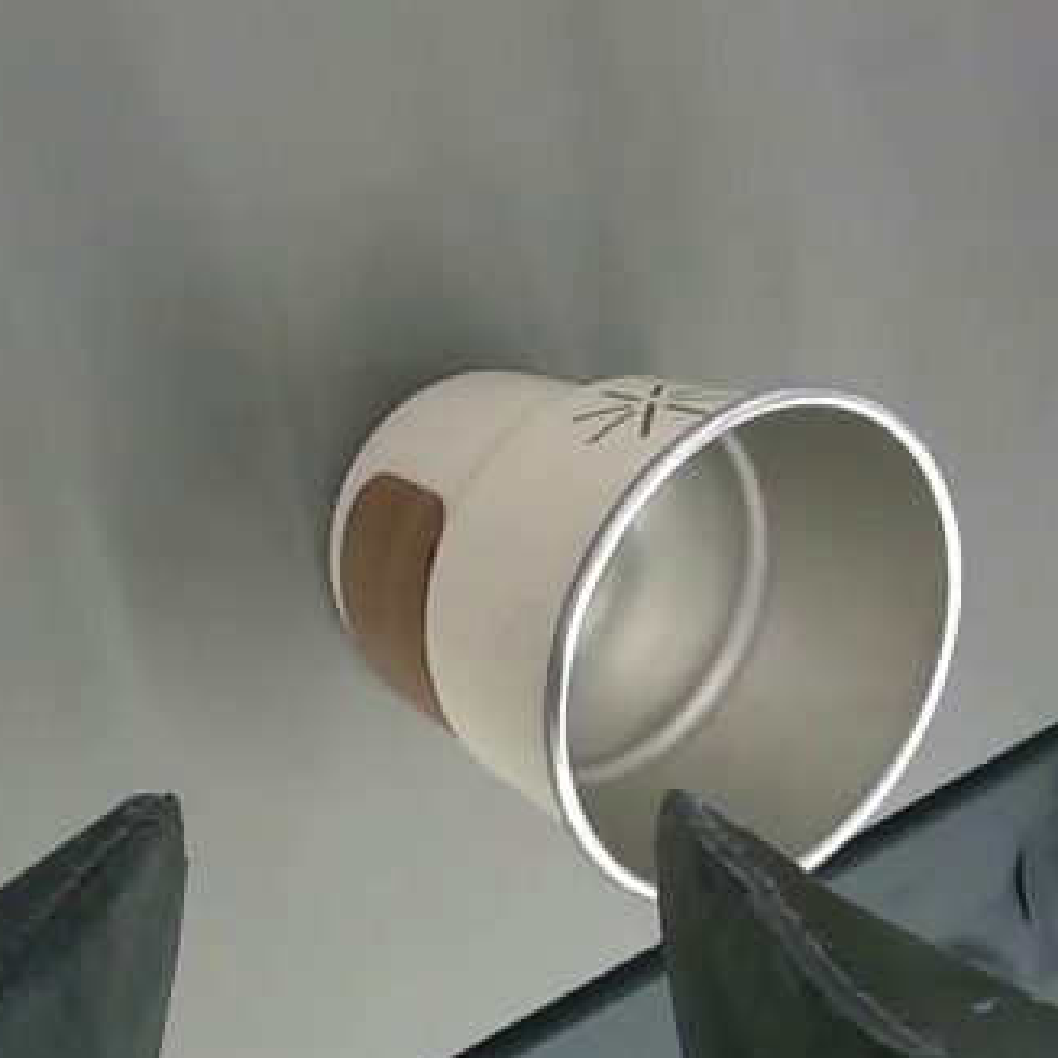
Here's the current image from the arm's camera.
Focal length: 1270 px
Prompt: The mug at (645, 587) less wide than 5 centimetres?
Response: no

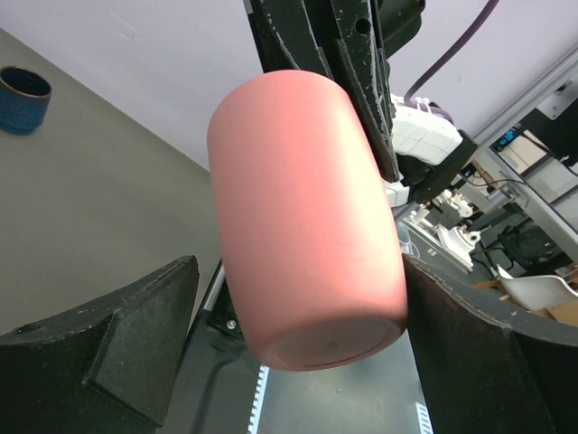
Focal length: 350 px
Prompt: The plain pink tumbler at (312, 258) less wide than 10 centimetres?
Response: yes

